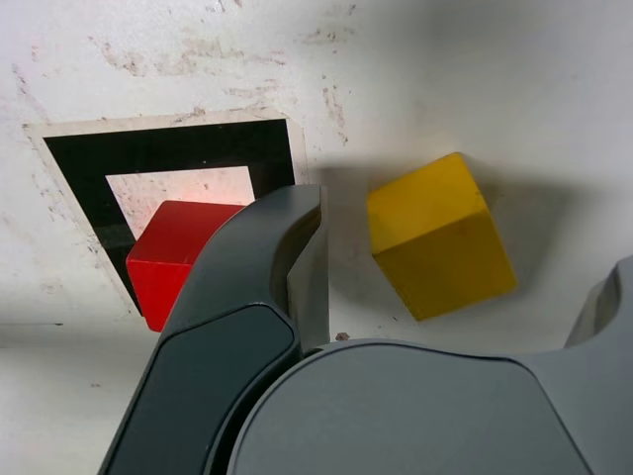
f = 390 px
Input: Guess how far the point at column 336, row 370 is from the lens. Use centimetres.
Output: Approx. 6 cm
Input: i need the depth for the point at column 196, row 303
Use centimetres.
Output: Approx. 8 cm
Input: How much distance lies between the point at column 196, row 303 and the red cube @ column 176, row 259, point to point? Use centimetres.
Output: Approx. 7 cm
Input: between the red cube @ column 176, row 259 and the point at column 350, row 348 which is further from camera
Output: The red cube @ column 176, row 259
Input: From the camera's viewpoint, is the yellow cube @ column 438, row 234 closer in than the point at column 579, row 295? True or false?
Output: True
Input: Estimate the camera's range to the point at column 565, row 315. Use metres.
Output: Approx. 0.21 m
